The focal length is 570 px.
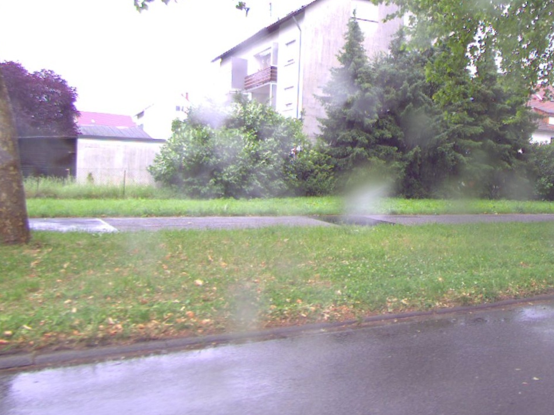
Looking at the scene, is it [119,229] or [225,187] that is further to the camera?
[225,187]

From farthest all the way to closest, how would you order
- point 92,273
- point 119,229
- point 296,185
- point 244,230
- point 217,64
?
1. point 217,64
2. point 296,185
3. point 244,230
4. point 119,229
5. point 92,273

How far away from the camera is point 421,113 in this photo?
29491 millimetres

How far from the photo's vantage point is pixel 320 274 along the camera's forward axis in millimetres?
7240

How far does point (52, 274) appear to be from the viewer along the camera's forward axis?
6.86 m

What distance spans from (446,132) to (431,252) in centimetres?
2289

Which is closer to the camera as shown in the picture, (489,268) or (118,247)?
(489,268)

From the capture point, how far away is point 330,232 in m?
10.7

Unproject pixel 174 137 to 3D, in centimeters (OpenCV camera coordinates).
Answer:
(-433, -291, 2510)

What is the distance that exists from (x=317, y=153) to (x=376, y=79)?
518cm

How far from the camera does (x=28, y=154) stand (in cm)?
2641

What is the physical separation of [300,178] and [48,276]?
22.2 m

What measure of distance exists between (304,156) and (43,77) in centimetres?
3277

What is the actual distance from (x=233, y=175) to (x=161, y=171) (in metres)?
3.32

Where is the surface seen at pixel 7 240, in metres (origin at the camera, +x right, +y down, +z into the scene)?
(-3.61, 0.41, 8.22)

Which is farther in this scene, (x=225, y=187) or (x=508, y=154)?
(x=508, y=154)

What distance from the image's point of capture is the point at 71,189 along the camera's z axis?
22728 mm

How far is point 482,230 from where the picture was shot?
11.6 m

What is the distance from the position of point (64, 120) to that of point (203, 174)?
31.2 metres

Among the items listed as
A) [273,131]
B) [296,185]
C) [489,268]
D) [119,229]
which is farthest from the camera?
[296,185]

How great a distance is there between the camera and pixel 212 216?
13325 millimetres

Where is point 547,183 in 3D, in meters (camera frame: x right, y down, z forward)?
(16.32, -1.41, 33.16)

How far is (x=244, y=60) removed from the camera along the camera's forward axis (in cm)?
4336
